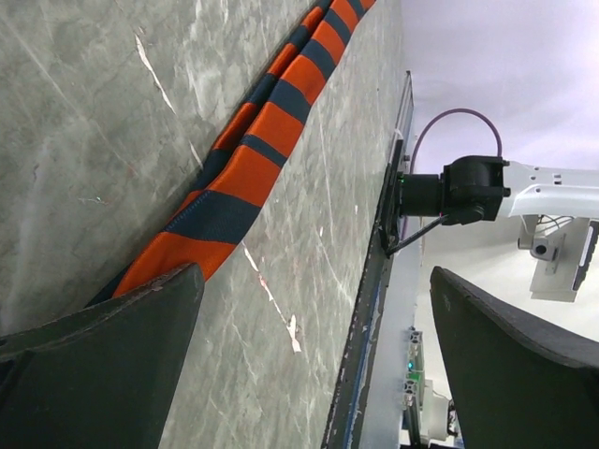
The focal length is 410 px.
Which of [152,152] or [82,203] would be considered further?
[152,152]

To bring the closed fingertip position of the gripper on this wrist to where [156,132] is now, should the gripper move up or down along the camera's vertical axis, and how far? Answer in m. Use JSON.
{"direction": "up", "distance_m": 0.051}

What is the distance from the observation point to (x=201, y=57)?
0.168m

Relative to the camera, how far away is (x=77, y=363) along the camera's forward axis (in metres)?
0.081

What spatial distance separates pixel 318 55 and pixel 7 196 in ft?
0.680

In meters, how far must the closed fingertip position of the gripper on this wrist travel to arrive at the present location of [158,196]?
0.062

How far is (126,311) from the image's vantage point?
10.0 centimetres

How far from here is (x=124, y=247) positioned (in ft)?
0.440

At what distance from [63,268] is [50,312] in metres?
0.012

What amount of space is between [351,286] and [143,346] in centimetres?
31.1

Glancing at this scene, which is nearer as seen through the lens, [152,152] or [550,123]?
[152,152]

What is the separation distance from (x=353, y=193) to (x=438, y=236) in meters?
0.880

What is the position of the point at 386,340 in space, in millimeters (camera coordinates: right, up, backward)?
(126, -168, -577)

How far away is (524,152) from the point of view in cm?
77.6

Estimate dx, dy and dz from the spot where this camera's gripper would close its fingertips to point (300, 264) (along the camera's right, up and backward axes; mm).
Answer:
(-4, -9, -127)

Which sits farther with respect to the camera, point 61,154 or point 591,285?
point 591,285

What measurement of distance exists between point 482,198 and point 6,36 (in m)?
0.511

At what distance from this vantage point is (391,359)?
0.639m

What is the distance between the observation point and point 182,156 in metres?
0.159

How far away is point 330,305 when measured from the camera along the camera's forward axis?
343 mm

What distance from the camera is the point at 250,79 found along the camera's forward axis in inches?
8.04

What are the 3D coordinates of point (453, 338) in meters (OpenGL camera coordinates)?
(0.046, -0.034, -0.117)

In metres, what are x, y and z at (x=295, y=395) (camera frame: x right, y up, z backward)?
(-0.002, -0.116, -0.275)

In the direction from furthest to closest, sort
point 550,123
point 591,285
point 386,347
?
point 591,285
point 550,123
point 386,347

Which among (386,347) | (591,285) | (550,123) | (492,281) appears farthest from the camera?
(492,281)

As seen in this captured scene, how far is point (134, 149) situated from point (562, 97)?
77.9cm

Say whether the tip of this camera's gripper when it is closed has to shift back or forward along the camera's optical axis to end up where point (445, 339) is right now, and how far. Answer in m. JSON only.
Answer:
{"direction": "back", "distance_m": 0.025}
